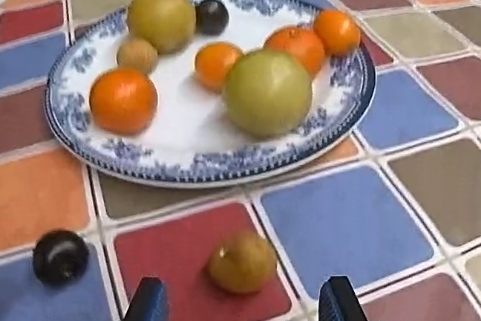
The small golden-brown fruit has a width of 3 cm.
